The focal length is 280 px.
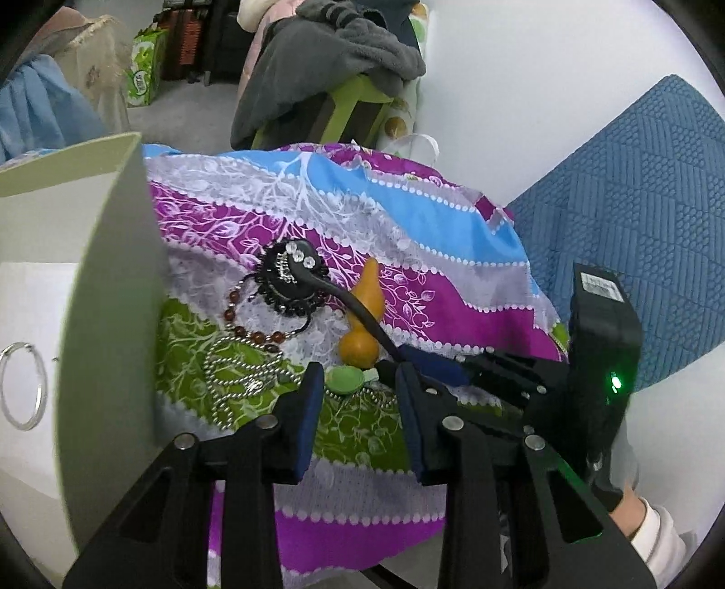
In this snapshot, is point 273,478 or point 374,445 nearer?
point 273,478

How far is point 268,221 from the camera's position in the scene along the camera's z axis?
8.20 inches

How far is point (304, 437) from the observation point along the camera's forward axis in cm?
7.7

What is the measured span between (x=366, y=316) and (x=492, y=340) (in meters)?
0.16

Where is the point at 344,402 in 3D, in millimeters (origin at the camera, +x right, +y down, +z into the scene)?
(-10, 68, 175)

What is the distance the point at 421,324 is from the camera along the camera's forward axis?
24.4cm

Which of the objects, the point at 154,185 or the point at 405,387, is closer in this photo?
the point at 405,387

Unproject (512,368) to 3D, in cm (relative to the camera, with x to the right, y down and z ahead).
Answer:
(10.9, 4.9, 17.2)

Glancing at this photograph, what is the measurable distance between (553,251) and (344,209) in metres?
0.31

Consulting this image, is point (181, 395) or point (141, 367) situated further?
point (181, 395)

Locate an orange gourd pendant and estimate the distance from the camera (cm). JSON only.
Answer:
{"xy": [359, 330], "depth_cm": 18.9}

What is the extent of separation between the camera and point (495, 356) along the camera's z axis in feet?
0.60

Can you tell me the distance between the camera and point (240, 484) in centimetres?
5.1

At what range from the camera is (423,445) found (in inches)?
2.87

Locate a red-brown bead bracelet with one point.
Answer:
(242, 331)

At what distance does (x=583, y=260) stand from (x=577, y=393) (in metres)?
0.33

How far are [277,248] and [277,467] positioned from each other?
153mm

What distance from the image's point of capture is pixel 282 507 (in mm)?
123

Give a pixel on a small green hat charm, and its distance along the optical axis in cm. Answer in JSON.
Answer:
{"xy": [346, 378], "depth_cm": 17.6}

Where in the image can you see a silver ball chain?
[239,380]

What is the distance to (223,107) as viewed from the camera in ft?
2.93

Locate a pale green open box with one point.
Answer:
(108, 290)

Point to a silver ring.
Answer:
[22, 385]
